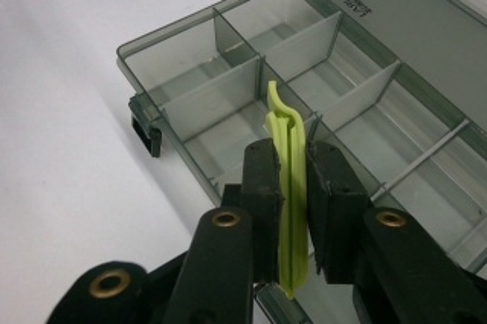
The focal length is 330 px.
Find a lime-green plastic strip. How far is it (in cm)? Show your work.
Pixel: (289, 187)
Edges: (284, 103), (298, 286)
Size in the image = sqrt((298 - 284)^2 + (286 - 103)^2) = 184 px
Actual size ≈ 4.8 cm
Depth = focal length * actual size / size in the image = 330 * 4.8 / 184 = 8.6 cm
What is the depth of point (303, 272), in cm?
8.6
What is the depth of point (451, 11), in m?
0.26
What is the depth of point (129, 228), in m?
0.18
